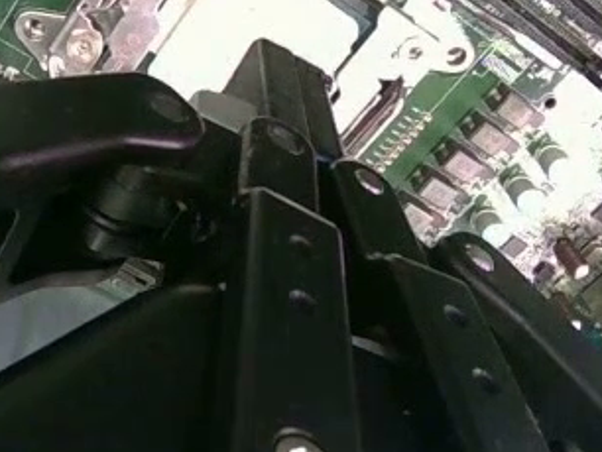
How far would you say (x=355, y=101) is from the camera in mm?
206

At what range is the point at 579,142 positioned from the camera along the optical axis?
0.757ft

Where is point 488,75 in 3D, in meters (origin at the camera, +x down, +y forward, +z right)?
(-0.041, 0.214, 0.051)

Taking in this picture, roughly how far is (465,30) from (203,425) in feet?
0.514

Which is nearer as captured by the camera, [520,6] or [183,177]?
[183,177]

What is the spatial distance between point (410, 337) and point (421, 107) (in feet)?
0.427

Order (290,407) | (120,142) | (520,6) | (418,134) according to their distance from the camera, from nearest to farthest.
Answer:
(290,407) → (120,142) → (520,6) → (418,134)

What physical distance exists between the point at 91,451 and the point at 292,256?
35 mm

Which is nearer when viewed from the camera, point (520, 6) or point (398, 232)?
point (398, 232)

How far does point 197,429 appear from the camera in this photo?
75 millimetres

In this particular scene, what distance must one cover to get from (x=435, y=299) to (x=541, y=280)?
16.6 cm

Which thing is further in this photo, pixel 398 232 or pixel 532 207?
pixel 532 207

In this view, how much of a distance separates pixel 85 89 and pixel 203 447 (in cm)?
5.5

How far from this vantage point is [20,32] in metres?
0.188

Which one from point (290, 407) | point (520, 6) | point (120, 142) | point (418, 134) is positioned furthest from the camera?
point (418, 134)

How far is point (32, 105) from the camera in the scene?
0.096 meters

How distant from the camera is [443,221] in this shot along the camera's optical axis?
240 mm

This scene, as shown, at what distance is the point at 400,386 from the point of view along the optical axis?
0.312 feet

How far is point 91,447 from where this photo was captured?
6.8 cm

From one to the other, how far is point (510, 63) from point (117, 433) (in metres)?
0.172

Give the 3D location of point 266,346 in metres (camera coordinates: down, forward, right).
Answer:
(0.012, 0.078, -0.004)

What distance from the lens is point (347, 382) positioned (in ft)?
0.265

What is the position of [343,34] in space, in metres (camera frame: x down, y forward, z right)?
(-0.048, 0.192, 0.011)
